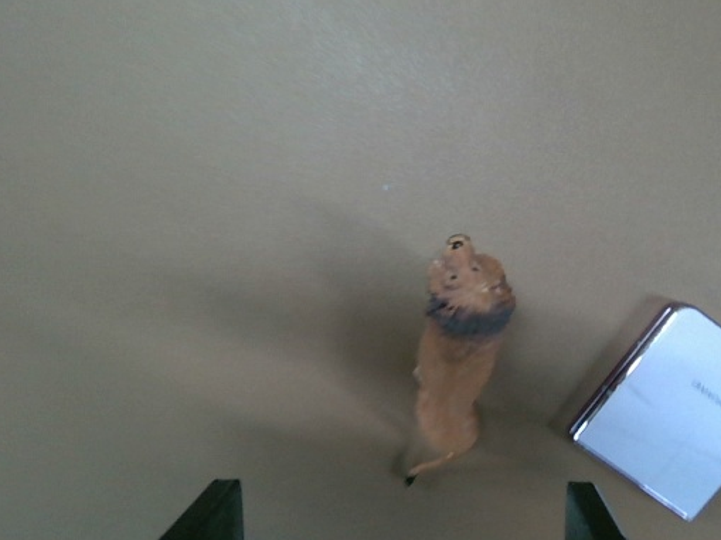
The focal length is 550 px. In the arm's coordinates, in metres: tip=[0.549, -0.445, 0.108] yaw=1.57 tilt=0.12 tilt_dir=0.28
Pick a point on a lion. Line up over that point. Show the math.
Lion: pixel (458, 366)
Going straight down, the gripper lands at: (412, 360)
Offset right in the picture: about 0.021 m
Offset up in the picture: about 0.012 m
Picture right, in the arm's axes = (cos(yaw), sin(yaw)) = (cos(1.57), sin(1.57)) = (0.001, 1.000)
Picture up, in the arm's axes = (-sin(yaw), cos(yaw)) = (-1.000, 0.001)
Move = offset right * picture right + offset up * picture up = 0.021 * (0.001, 1.000) + 0.012 * (-1.000, 0.001) = (-0.012, 0.021) m
Target = tip + move = (0.549, -0.445) + (-0.012, 0.021) = (0.537, -0.424) m
Distance to move = sqrt((-0.012)^2 + 0.021^2) = 0.024 m
Lined up before the move (within 0.02 m)? 0.024 >= 0.02, so no
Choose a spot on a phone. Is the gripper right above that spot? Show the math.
Phone: pixel (684, 408)
Going straight down, the gripper lands at: (412, 360)
Offset right in the picture: about 0.139 m
Offset up in the picture: about -0.027 m
Picture right, in the arm's axes = (cos(yaw), sin(yaw)) = (cos(1.57), sin(1.57)) = (0.001, 1.000)
Picture up, in the arm's axes = (-sin(yaw), cos(yaw)) = (-1.000, 0.001)
Move = offset right * picture right + offset up * picture up = 0.139 * (0.001, 1.000) + (-0.027) * (-1.000, 0.001) = (0.027, 0.139) m
Target = tip + move = (0.549, -0.445) + (0.027, 0.139) = (0.576, -0.306) m
Distance to move = sqrt(0.027^2 + 0.139^2) = 0.142 m
Lined up (within 0.02 m)? 0.142 >= 0.02, so no
